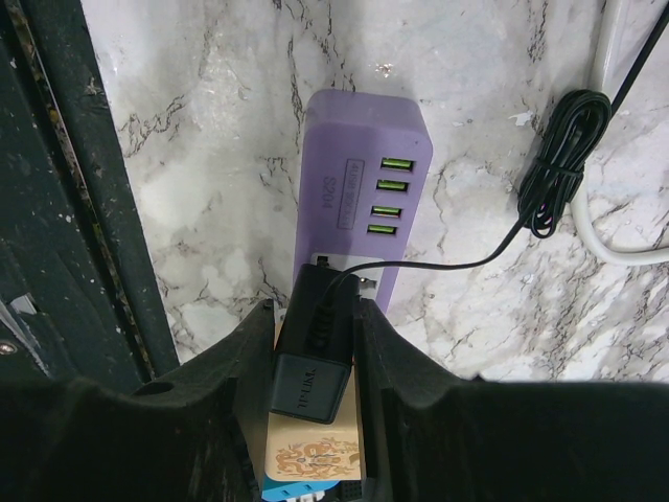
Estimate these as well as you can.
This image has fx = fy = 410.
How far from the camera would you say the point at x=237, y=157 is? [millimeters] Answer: 186 millimeters.
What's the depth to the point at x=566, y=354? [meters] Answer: 0.286 meters.
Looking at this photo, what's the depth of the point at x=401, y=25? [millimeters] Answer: 152 millimeters.
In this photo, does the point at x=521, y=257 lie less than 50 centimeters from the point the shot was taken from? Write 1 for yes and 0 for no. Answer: 1
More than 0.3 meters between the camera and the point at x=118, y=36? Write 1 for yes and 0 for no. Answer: 0
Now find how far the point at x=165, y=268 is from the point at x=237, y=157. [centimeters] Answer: 8.4 centimeters.
